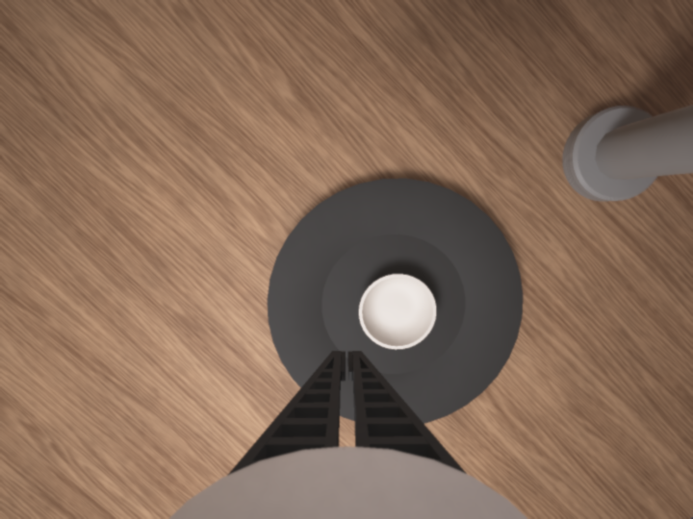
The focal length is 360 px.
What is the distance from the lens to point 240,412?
40.4 centimetres

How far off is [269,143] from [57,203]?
0.757ft

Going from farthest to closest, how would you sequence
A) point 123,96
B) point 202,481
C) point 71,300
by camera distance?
point 202,481
point 71,300
point 123,96

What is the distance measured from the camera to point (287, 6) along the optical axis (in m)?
0.35

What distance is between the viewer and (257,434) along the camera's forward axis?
1.337 feet

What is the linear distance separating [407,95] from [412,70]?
0.02 meters

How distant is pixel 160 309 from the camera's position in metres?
0.39

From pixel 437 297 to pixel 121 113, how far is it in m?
0.37

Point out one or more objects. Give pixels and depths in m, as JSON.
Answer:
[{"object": "bowl", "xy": [397, 311], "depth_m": 0.380}, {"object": "plate", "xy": [403, 243], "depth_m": 0.374}]

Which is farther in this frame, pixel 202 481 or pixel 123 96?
pixel 202 481

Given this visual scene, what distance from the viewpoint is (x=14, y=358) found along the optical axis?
1.305 feet

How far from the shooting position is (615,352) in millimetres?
392

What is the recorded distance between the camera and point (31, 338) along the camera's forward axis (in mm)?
395

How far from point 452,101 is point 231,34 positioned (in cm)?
22.8

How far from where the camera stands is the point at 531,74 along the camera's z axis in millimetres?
356

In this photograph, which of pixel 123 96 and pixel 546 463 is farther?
pixel 546 463

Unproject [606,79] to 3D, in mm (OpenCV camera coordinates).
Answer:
(258, -179, 356)

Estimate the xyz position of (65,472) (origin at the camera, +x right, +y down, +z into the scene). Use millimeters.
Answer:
(-324, 246, 415)
